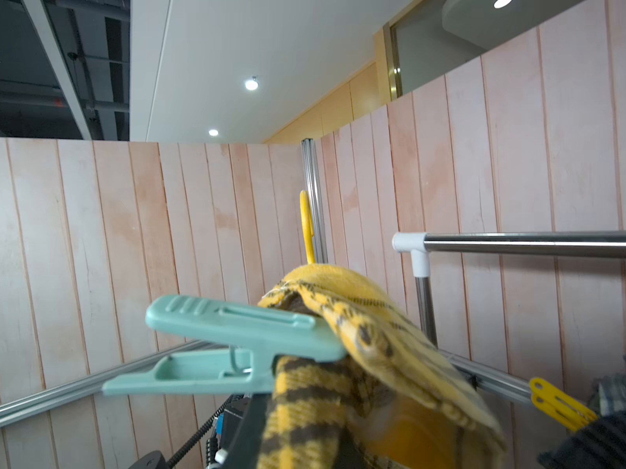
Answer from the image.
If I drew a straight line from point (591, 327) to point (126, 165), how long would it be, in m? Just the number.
0.954

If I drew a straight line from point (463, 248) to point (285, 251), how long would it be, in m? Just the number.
0.600

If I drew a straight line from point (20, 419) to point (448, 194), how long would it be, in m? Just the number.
0.961

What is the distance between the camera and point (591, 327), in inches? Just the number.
17.7

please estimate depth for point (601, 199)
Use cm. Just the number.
42.2

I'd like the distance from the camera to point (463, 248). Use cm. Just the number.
32.8

